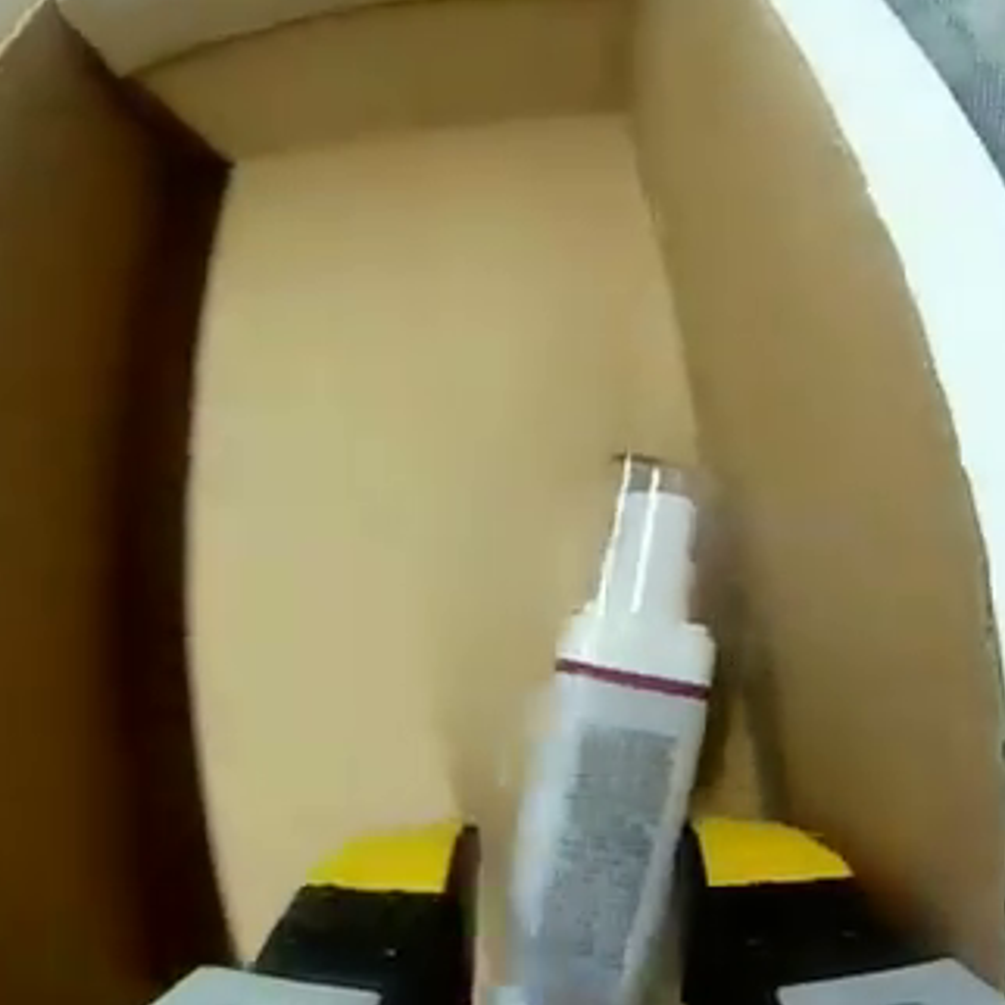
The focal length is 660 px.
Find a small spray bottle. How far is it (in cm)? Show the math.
Position in the image: (597, 788)
Endpoints: (530, 756), (693, 786)
Apparent size = sqrt((693 - 530)**2 + (786 - 756)**2) = 166 px
Physical size ~ 2.7 cm
Distance from the camera = focal length * physical size / apparent size = 660 * 2.7 / 166 = 10.7 cm
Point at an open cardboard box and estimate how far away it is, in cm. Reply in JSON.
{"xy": [401, 413], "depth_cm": 14.8}
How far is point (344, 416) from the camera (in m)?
0.147
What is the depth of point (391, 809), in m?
0.129
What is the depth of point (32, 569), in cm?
10.1
